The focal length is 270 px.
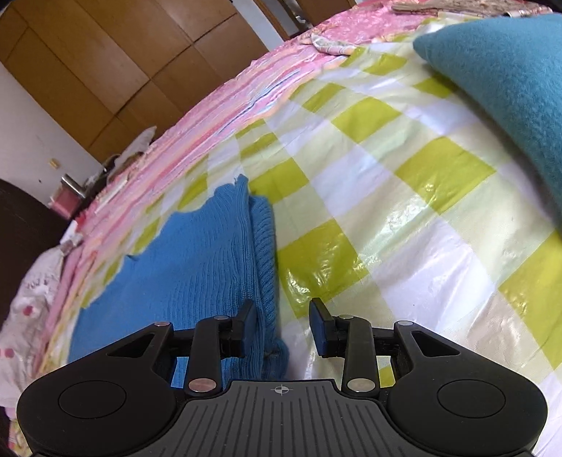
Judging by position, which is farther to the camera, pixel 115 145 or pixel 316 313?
pixel 115 145

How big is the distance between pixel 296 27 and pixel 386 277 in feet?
13.882

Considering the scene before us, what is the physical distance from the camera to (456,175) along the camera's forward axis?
0.152m

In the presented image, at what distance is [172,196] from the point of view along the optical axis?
42.9 cm

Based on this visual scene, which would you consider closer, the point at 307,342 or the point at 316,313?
the point at 316,313

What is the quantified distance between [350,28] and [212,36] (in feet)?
5.067

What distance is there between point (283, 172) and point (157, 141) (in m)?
0.988

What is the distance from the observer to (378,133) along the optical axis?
224 mm

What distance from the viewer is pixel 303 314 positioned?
0.534 feet

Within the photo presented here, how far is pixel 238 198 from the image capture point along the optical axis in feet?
0.831

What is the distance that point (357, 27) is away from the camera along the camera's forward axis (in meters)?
0.573

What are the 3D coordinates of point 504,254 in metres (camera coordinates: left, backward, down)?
(-0.123, -0.111, 0.013)

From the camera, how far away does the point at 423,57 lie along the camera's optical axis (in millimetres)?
250

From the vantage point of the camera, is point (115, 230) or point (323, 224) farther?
point (115, 230)

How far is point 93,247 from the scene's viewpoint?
28.13 inches

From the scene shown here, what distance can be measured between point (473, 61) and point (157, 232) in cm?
43.4

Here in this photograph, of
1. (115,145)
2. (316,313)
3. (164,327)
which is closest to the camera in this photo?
(164,327)

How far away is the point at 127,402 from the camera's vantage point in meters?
0.044

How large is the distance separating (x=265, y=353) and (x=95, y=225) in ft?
3.285

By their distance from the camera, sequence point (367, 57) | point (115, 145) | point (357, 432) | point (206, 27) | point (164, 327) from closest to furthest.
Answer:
1. point (357, 432)
2. point (164, 327)
3. point (367, 57)
4. point (206, 27)
5. point (115, 145)

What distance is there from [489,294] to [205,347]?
135 mm

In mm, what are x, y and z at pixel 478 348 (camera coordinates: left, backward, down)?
(-97, -96, 57)

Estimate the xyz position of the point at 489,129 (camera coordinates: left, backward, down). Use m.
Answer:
(-0.170, -0.162, -0.084)
